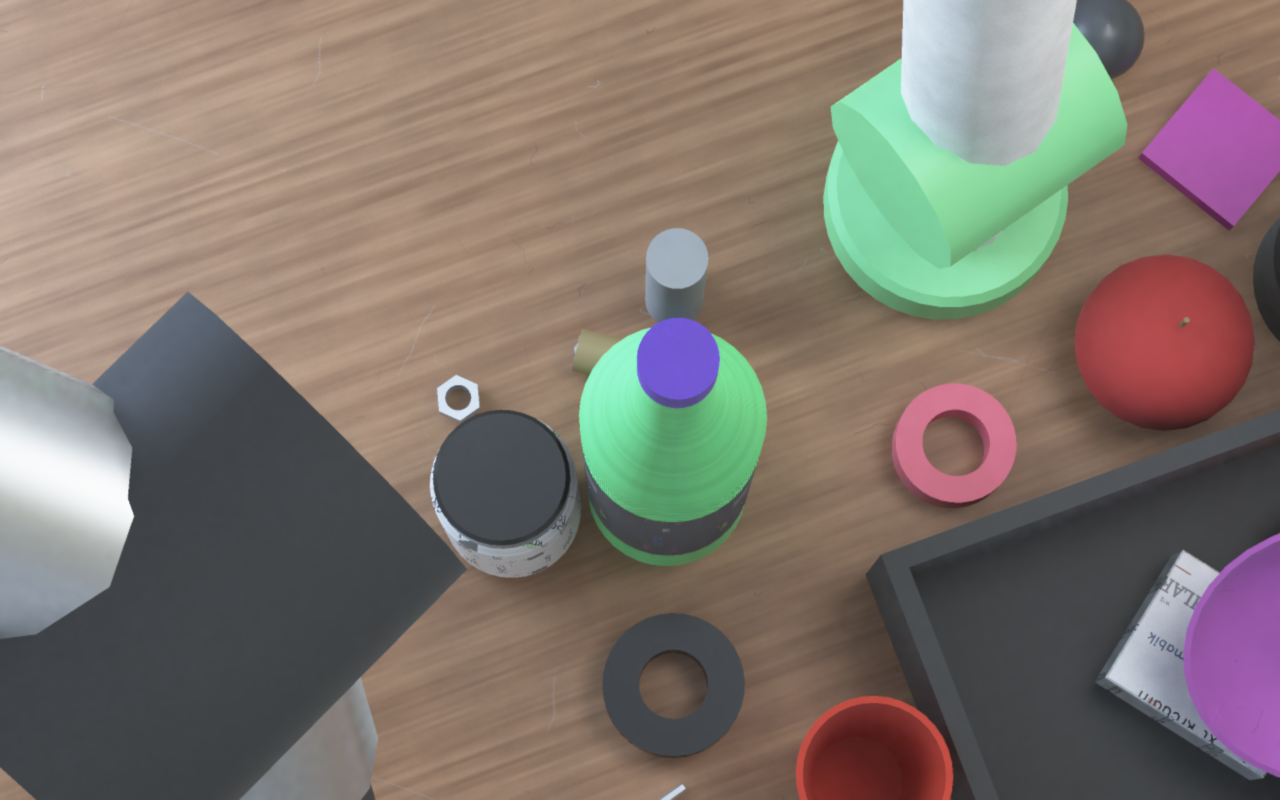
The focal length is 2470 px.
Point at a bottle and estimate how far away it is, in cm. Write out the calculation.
Position in the image: (670, 441)
Opposite edges: (579, 416), (755, 466)
Size in the image = sqrt((755 - 579)^2 + (466 - 416)^2) = 183 px
Real size: about 7.3 cm
Distance = focal length * real size / size in the image = 2470 * 7.3 / 183 = 98.5 cm
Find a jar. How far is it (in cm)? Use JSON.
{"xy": [506, 493], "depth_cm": 107.6}
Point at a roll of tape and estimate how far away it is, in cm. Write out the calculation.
Position in the image: (970, 411)
Opposite edges: (892, 446), (1015, 446)
Size in the image = 1015 - 892 = 123 px
Real size: about 5.8 cm
Distance = focal length * real size / size in the image = 2470 * 5.8 / 123 = 116.5 cm
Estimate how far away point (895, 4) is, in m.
1.228
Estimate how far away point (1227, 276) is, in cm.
120.3
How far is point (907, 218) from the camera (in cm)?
107.9
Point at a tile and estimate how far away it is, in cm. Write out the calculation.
Position in the image: (1218, 149)
Opposite edges: (1184, 194), (1257, 103)
Size in the image = sqrt((1257 - 1184)^2 + (194 - 103)^2) = 117 px
Real size: about 5.9 cm
Distance = focal length * real size / size in the image = 2470 * 5.9 / 117 = 124.6 cm
